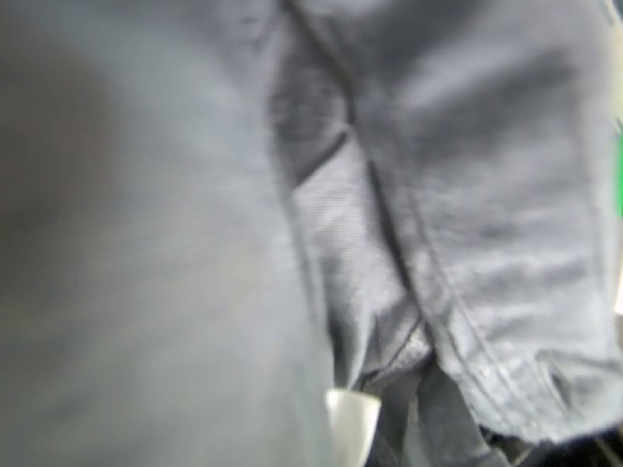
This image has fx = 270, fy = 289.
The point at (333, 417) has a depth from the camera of 9.9 centimetres.
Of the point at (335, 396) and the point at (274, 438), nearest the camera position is the point at (274, 438).
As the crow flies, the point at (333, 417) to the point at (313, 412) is 3.3 centimetres.
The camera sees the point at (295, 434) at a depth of 6.6 centimetres.
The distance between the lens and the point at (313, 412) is 7.2 centimetres.
